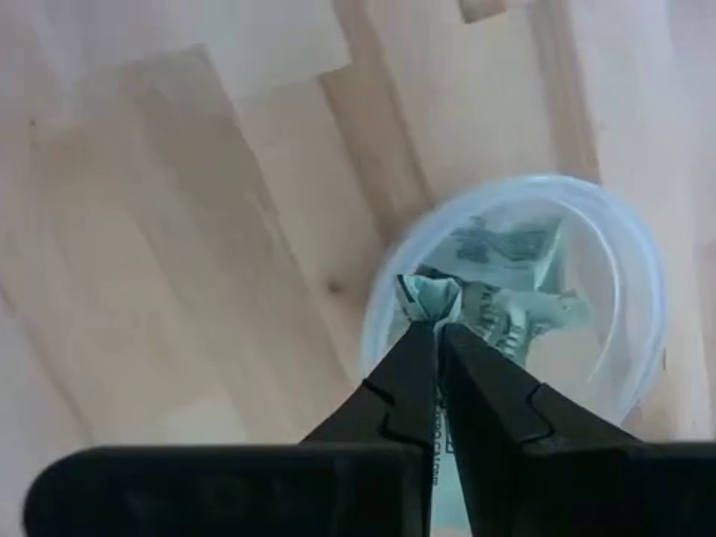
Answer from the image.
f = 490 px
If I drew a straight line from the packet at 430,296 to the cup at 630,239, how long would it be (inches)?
5.7 inches
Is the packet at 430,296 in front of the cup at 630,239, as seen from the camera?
yep
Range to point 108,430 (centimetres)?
18.4 centimetres
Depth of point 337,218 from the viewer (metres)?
0.180 metres
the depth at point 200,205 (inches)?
6.7 inches
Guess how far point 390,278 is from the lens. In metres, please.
0.188 metres
